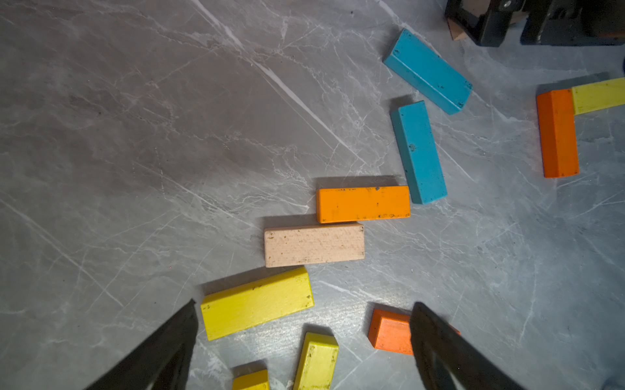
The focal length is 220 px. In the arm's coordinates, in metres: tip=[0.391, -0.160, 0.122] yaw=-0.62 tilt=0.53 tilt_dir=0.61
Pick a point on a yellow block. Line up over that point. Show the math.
Yellow block: at (256, 301)
Going straight down, the gripper lands at: (285, 259)
Offset right in the picture ≈ -0.024 m
Offset up in the picture ≈ -0.030 m
Picture right, in the arm's axes = (cos(yaw), sin(yaw)) = (cos(-0.62), sin(-0.62)) = (0.814, -0.581)
Picture up, in the arm's axes = (-sin(yaw), cos(yaw)) = (0.581, 0.814)
Move = offset right × picture right + offset up × picture up = -0.024 × (0.814, -0.581) + (-0.030) × (0.581, 0.814) = (-0.037, -0.010) m
New position = tip + move = (0.391, -0.160) + (-0.037, -0.010) = (0.354, -0.170) m
Length of the move = √((-0.037)² + (-0.010)²) = 0.038 m
Already lined up (within 0.02 m)? 0.038 ≥ 0.02, so no
